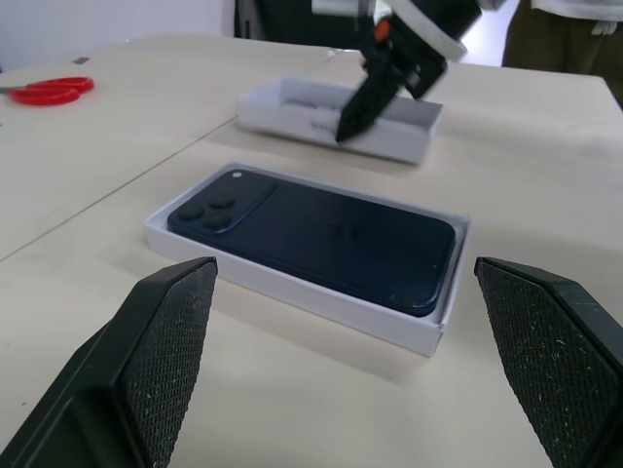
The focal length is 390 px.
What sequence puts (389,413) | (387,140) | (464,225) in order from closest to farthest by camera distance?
1. (389,413)
2. (464,225)
3. (387,140)

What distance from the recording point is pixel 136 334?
0.207 feet

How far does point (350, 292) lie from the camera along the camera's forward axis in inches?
7.24

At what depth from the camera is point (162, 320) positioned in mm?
70

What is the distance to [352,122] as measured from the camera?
308 mm

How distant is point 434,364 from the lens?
0.17m

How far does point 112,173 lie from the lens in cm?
31.7

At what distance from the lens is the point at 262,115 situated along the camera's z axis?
1.190 feet

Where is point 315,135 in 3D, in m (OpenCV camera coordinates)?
(0.003, -0.091, 0.346)

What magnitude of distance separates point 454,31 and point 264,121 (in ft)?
0.59

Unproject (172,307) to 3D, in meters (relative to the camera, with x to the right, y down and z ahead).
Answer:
(-0.027, 0.014, 0.074)

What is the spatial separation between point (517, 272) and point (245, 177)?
20.5 cm

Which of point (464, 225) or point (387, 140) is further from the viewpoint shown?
point (387, 140)

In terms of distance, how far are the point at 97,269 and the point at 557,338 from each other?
23.1cm

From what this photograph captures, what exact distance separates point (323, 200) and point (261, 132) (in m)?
0.17

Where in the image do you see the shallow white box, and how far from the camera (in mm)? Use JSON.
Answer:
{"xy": [293, 293], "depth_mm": 196}

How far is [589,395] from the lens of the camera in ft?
0.20

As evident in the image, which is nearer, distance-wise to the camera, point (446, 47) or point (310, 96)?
point (446, 47)
